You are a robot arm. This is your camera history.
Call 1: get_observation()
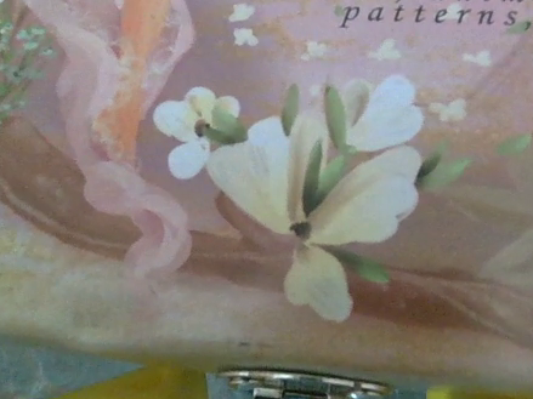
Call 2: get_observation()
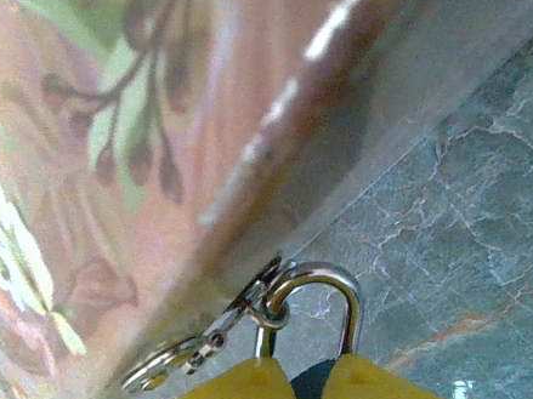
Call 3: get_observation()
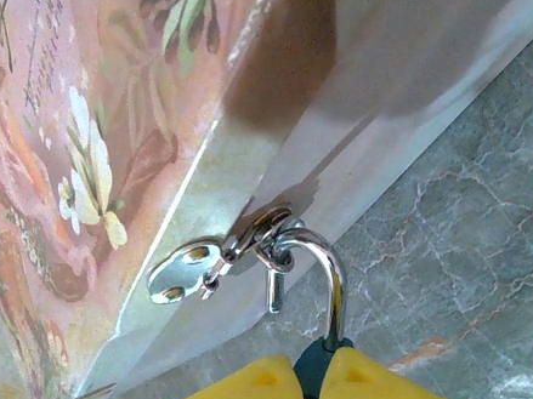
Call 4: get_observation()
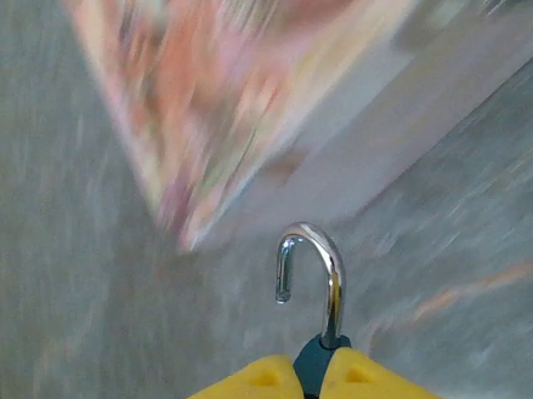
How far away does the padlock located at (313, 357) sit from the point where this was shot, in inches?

3 inches

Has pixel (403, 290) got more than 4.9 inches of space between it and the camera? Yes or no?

yes

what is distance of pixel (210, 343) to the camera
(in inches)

11 inches

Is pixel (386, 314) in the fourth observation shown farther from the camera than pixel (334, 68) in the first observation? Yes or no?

yes

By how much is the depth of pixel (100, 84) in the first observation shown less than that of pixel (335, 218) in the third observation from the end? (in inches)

3 inches

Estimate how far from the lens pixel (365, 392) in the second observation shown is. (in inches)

3 inches

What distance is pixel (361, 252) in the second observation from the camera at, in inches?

6 inches

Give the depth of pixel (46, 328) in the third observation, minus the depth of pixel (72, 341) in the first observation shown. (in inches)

3 inches

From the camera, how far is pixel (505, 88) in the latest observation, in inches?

6 inches

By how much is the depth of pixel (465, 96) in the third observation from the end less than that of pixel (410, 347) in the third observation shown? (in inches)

2 inches

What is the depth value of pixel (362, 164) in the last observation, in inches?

6 inches

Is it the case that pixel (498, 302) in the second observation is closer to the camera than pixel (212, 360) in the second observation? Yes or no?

yes

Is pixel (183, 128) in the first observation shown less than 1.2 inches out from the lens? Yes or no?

no

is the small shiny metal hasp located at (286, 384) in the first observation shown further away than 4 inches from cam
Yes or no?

no

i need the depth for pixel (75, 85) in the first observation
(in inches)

3 inches

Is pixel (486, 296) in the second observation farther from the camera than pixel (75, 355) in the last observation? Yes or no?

no

